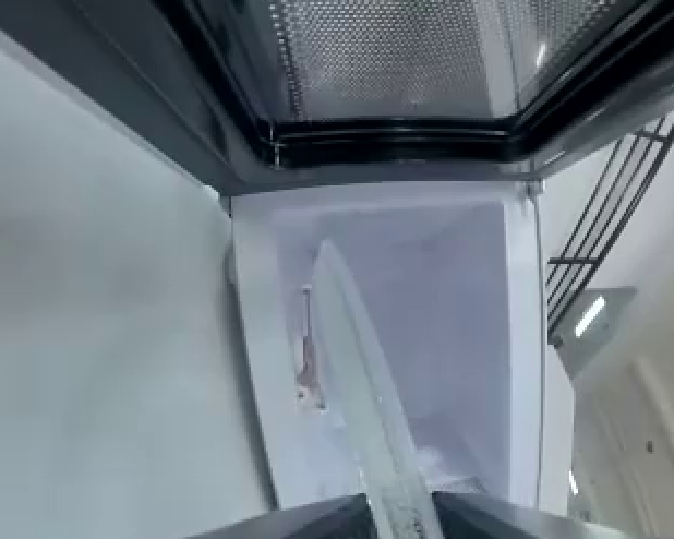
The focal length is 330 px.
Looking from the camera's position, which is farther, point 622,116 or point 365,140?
point 365,140

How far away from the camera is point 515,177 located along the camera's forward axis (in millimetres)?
229

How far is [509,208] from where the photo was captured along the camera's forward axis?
23.8 cm

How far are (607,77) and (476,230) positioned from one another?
0.589ft

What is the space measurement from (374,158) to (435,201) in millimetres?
68

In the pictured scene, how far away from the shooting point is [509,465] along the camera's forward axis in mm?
233

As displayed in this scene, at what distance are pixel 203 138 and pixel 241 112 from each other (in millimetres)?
21

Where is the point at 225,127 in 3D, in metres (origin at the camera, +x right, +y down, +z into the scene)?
(-0.053, -0.067, 0.156)

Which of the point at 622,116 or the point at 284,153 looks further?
the point at 284,153

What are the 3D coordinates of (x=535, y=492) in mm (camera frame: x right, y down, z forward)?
(176, 199, 218)

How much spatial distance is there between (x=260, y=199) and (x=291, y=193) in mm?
23

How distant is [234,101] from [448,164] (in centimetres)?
13.6

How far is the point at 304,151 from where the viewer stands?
0.207 meters

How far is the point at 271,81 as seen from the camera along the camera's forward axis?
0.514ft

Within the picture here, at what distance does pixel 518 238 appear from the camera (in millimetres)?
237

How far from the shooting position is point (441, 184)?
0.246 meters

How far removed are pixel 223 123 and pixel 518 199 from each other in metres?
0.210

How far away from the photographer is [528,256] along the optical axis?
0.236 meters

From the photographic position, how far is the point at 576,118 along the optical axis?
13.9 cm

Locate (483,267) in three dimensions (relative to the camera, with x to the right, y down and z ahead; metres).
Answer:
(0.127, -0.005, 0.274)
